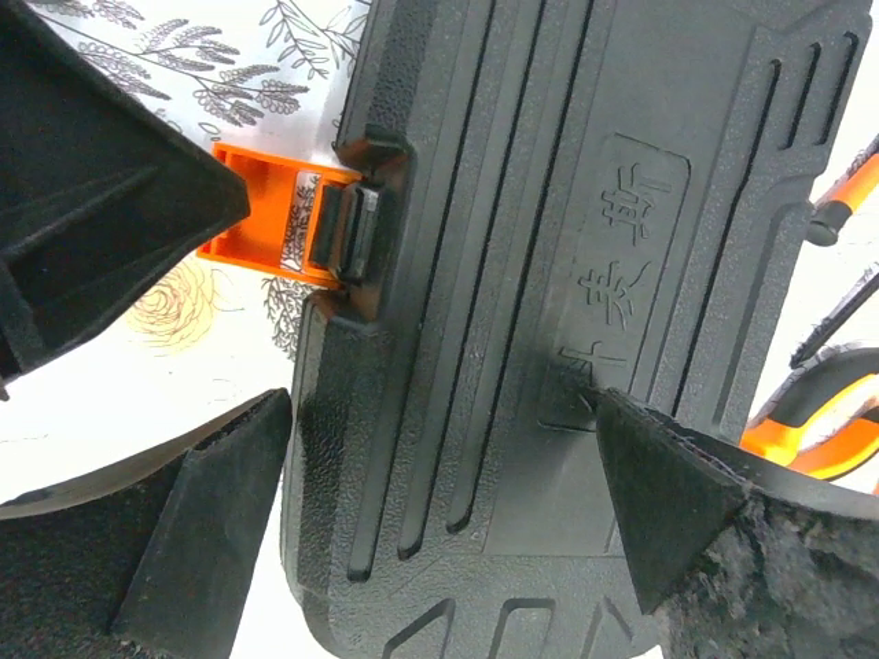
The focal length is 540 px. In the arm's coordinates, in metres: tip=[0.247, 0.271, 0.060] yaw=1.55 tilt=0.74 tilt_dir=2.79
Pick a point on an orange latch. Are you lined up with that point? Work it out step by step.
Orange latch: at (252, 246)
Where the gripper would land if it went straight down: (441, 402)
Error right in the image ≈ -0.051 m
Error up in the image ≈ 0.043 m
Image right, in the arm's axes = (cos(yaw), sin(yaw)) = (cos(1.55), sin(1.55)) = (0.021, 1.000)
Image up, in the arm's axes = (-sin(yaw), cos(yaw)) = (-1.000, 0.021)
Move = error right × image right + error up × image up = -0.051 × (0.021, 1.000) + 0.043 × (-1.000, 0.021) = (-0.044, -0.050) m
Target = tip + move = (0.247, 0.271) + (-0.044, -0.050) = (0.203, 0.221) m
Distance to move = √((-0.044)² + (-0.050)²) = 0.067 m
Lined up (within 0.02 m)? 0.067 ≥ 0.02, so no
